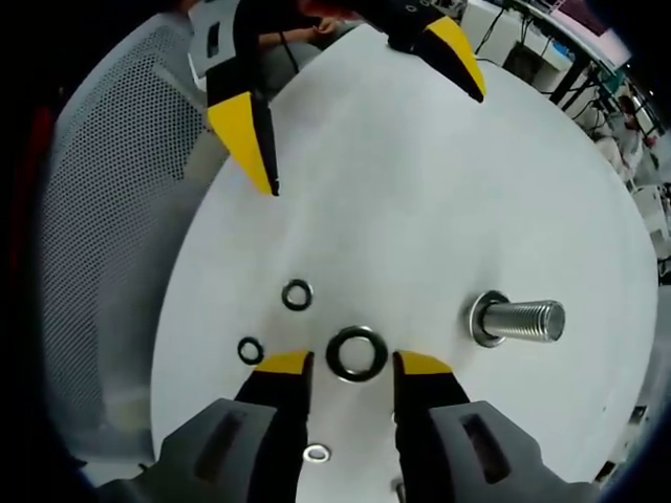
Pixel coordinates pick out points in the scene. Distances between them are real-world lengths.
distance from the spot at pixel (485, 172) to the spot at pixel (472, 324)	0.122 meters
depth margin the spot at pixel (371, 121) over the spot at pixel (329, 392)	0.039 meters
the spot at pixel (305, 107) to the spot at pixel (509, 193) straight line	0.190 meters
